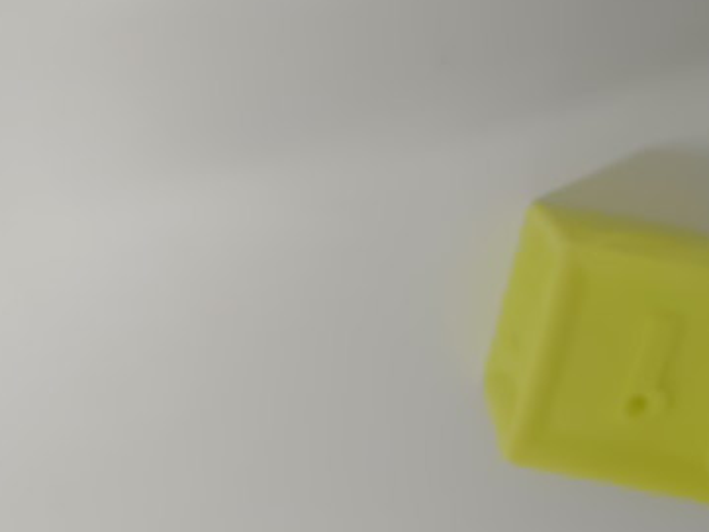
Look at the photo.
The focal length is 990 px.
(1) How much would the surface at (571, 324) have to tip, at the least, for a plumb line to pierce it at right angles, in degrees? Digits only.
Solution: 4
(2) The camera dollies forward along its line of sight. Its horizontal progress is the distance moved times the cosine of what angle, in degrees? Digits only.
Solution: 77
